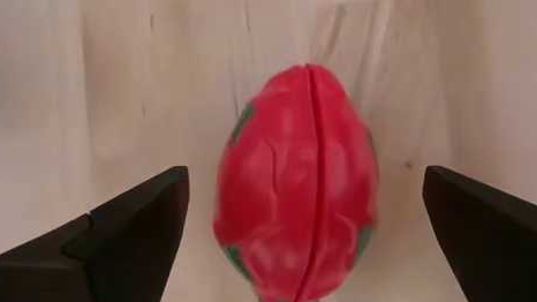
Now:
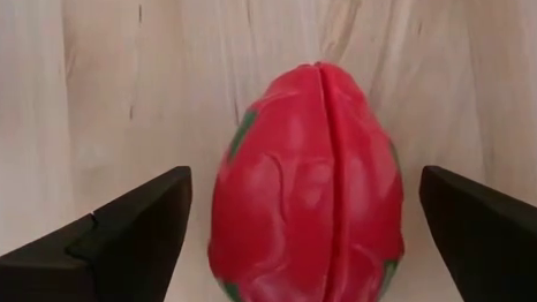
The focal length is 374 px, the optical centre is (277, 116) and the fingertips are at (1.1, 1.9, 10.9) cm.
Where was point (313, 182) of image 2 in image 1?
[301, 162]
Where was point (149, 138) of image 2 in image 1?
[160, 130]
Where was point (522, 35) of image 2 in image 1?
[485, 40]
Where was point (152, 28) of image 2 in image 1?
[163, 35]
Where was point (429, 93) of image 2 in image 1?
[404, 91]
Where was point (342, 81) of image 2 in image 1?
[327, 79]
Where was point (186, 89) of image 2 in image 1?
[192, 86]
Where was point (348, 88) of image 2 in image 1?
[332, 85]
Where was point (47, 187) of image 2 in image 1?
[68, 176]
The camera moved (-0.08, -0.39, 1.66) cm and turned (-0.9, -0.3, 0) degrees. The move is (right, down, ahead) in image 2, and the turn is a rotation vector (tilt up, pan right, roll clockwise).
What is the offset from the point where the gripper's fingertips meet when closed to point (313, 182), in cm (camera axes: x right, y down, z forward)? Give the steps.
Same point in image 1: (301, 162)
Lens distortion: small
Without the rotation = (301, 162) rotated by (0.9, 0.3, 0) degrees = (303, 156)
Disparity in y = 156 - 182 = -26 px
Pixels from centre = 156 - 116 = 40 px
Depth = (focal length * move down - pixels from centre * move ahead) / disparity = (374 * (-0.39) - 40 * 1.66) / (-26) = (-145.86 - 66.4) / (-26) = -212.26 / (-26) = 8.2 cm
Right of the camera = (x - centre x) * depth / focal length = (313 - 277) * 8.2 / 374 = 0.8 cm
Down from the camera = (y - centre y) * depth / focal length = (182 - 116) * 8.2 / 374 = 1.4 cm
From the fingertips = (right, down, depth) - fingertips = (0.8, 1.4, 8.2) - (1.1, 1.9, 10.9) = (-0.3, -0.5, -2.7) cm
Between the fingers? maybe
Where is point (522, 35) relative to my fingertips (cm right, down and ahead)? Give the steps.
Same point in image 1: (485, 40)
Lens distortion: small
Without the rotation = (485, 40) rotated by (0.9, 0.3, 0) degrees = (488, 34)
Disparity in x = 488 - 522 = -34 px
Pixels from centre = 488 - 277 = 211 px
Depth = (focal length * move right - pixels from centre * move ahead) / disparity = (374 * (-0.08) - 211 * 1.66) / (-34) = (-29.92 - 350.26) / (-34) = -380.18 / (-34) = 11.2 cm
Right of the camera = (x - centre x) * depth / focal length = (522 - 277) * 11.2 / 374 = 7.3 cm
Down from the camera = (y - centre y) * depth / focal length = (35 - 116) * 11.2 / 374 = -2.4 cm
From the fingertips = (right, down, depth) - fingertips = (7.3, -2.4, 11.2) - (1.1, 1.9, 10.9) = (6.2, -4.3, 0.3) cm
Between the fingers? no
